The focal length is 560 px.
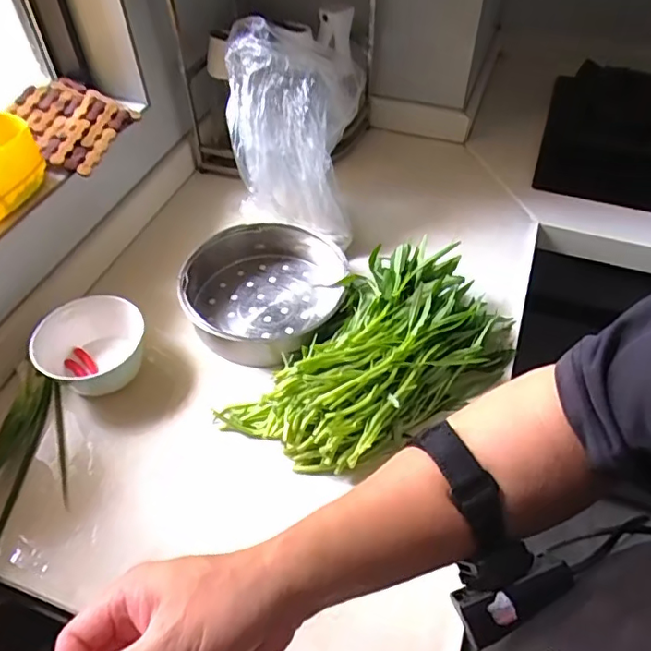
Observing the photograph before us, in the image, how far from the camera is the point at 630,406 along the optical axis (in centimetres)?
30.2

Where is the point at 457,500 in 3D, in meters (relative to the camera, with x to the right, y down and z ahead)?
(0.077, 0.102, 0.325)

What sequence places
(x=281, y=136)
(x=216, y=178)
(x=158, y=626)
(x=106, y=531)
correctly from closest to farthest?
1. (x=158, y=626)
2. (x=106, y=531)
3. (x=281, y=136)
4. (x=216, y=178)

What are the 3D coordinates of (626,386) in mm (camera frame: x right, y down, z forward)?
(164, 33, 305)

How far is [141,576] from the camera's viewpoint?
12.21 inches

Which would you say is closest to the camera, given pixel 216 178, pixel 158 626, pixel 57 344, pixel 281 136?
pixel 158 626

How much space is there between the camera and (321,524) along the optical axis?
321 mm

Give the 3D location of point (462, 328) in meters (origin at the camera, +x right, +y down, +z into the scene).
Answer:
(0.160, 0.003, 0.653)

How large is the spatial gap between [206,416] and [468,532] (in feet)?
1.26

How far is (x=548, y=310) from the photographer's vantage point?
3.146 feet

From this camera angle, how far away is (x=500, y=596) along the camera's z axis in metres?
0.33

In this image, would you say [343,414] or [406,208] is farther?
[406,208]

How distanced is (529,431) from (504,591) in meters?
0.10

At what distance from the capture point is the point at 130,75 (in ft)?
2.66

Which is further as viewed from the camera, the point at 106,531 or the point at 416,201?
the point at 416,201

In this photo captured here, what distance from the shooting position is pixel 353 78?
2.557 feet

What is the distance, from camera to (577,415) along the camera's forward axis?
1.069 feet

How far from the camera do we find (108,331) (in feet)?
2.28

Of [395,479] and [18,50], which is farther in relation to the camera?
[18,50]

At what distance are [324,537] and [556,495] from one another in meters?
0.14

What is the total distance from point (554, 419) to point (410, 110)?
78.4 centimetres

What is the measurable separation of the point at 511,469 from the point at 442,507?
0.05 metres

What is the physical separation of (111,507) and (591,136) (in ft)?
3.17
